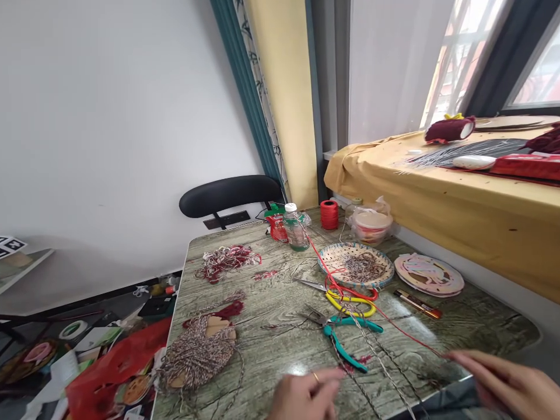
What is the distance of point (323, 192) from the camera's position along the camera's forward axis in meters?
0.82

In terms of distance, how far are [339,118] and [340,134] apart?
6.0 centimetres

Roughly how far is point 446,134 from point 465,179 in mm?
297

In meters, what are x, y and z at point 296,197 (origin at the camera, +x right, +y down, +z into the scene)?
(0.071, -0.073, 0.801)

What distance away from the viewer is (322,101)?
62.1cm

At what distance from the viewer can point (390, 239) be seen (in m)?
0.59

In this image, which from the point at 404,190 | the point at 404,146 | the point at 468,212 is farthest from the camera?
the point at 404,146

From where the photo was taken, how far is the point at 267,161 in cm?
84.5

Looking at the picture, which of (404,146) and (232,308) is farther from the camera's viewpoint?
(404,146)

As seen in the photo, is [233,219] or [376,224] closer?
[376,224]

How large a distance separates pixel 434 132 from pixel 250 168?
2.278 ft

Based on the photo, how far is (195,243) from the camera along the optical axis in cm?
75.2

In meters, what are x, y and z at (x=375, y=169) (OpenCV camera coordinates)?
(0.241, -0.137, 0.465)

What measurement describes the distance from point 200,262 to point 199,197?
1.173ft

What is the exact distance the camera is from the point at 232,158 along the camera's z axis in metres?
0.87

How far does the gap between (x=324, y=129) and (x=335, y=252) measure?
1.911 feet

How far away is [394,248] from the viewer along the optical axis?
21.67 inches

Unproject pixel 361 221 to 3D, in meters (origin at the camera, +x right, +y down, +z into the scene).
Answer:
(0.224, 0.042, 0.500)

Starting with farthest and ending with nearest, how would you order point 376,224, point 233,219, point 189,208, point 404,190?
point 233,219 → point 189,208 → point 376,224 → point 404,190

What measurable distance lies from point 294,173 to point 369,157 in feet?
0.92

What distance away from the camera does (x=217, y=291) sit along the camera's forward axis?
512 mm

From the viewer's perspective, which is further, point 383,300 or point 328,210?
point 328,210

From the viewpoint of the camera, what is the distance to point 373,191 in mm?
512
